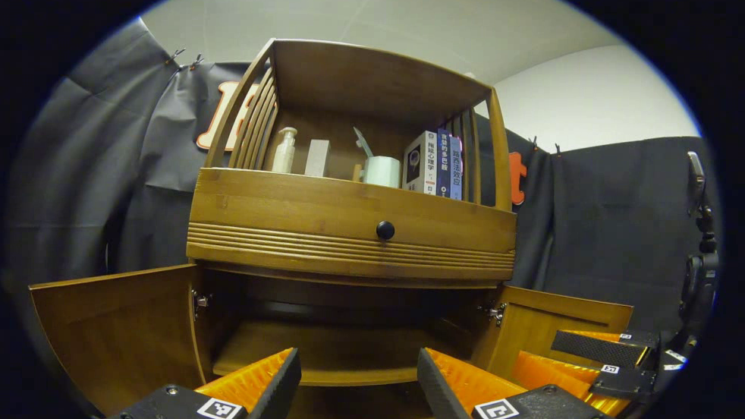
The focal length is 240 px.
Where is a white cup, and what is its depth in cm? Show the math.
Pixel: (383, 167)
Edge pixels: (364, 167), (400, 173)
Apparent size = sqrt((400 - 364)^2 + (173 - 167)^2) = 36 px
Actual size ≈ 7.6 cm
Depth = focal length * actual size / apparent size = 240 * 7.6 / 36 = 50.7 cm
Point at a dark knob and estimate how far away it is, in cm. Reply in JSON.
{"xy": [383, 229], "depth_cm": 31.1}
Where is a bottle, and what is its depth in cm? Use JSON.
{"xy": [286, 148], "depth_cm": 51.4}
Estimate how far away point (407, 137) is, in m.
0.715
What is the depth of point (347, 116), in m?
0.679
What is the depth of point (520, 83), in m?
1.436
